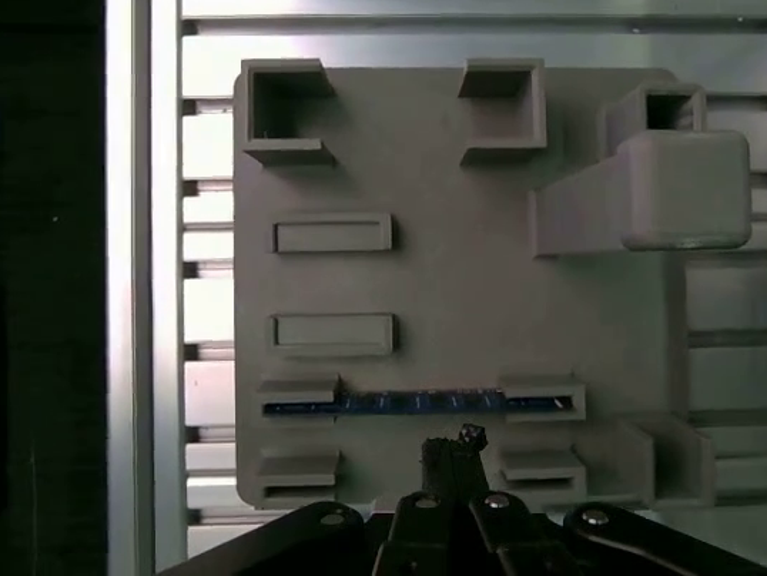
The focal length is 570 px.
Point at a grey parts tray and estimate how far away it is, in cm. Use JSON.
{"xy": [422, 208], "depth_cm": 27.0}
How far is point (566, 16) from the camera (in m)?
0.28
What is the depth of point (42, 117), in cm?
107.7
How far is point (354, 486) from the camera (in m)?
0.27
